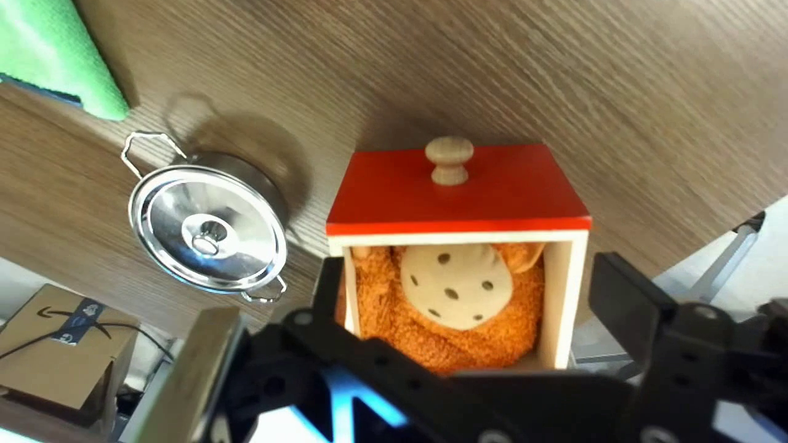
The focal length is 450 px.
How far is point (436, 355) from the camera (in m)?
0.258
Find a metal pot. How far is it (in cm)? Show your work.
Position in the image: (206, 203)
Edge pixels: (131, 194), (286, 245)
Span in the image = sqrt((286 - 131)^2 + (245 - 194)^2) = 163 px
Physical span: about 9.6 cm
Distance = focal length * physical span / span in the image = 450 * 9.6 / 163 = 26.5 cm
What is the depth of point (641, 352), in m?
0.131
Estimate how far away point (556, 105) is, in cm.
24.9
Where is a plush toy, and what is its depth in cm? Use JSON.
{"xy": [450, 296], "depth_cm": 21.4}
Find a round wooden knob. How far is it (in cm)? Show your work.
Position in the image: (450, 149)
Edge pixels: (449, 136), (449, 185)
Span in the image = 185 - 136 = 49 px
Physical span: about 2.4 cm
Distance = focal length * physical span / span in the image = 450 * 2.4 / 49 = 22.0 cm
